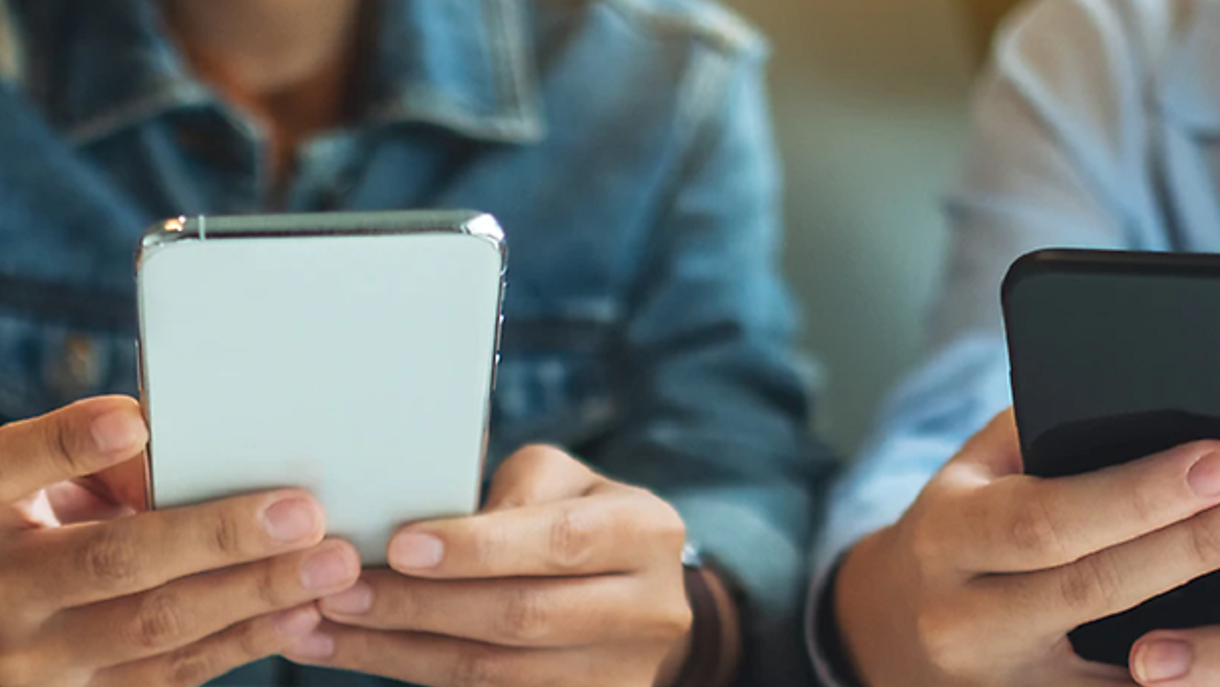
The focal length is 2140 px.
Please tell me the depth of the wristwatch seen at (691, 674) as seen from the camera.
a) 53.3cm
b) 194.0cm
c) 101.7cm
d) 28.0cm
a
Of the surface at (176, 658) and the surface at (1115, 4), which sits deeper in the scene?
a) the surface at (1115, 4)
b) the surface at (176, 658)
a
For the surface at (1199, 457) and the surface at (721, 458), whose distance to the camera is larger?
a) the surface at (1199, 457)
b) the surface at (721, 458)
b
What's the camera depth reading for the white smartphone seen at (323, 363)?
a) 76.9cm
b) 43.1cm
b
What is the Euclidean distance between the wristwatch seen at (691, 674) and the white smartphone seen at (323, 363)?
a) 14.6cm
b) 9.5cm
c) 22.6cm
a
